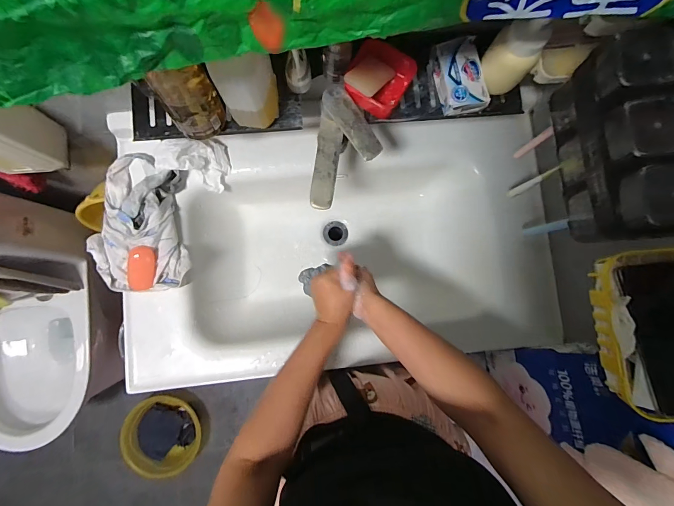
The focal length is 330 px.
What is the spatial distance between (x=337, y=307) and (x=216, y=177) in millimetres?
342

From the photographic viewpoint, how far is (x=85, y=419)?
124.4cm

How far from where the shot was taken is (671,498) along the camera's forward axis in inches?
15.54

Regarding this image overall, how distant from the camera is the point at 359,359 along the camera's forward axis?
61.3 centimetres

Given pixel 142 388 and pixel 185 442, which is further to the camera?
pixel 185 442

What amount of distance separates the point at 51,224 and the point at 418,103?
36.98 inches

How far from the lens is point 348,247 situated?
2.529 ft

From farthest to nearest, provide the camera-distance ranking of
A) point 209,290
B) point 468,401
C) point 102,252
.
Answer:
point 209,290
point 102,252
point 468,401

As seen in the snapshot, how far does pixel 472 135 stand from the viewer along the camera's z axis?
0.642m

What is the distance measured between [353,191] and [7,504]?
5.516 ft

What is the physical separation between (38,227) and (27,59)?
2.551ft

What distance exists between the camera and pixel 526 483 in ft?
1.023

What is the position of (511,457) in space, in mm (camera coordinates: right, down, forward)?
(179, 211, 335)

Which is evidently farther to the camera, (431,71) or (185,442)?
(185,442)

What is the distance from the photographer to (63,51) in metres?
0.232

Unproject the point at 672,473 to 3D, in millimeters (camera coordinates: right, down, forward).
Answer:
(410, 269, 398)

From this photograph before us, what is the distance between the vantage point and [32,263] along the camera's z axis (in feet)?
2.657

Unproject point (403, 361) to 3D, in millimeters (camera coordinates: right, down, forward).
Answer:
(94, 153, 462)

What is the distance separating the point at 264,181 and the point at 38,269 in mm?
647

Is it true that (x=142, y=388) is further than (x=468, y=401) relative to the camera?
Yes

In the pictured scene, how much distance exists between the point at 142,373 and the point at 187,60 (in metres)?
0.530

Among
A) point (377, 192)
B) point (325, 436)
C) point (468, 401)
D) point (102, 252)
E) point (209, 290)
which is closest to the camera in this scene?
point (468, 401)

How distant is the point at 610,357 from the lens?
1.306 feet
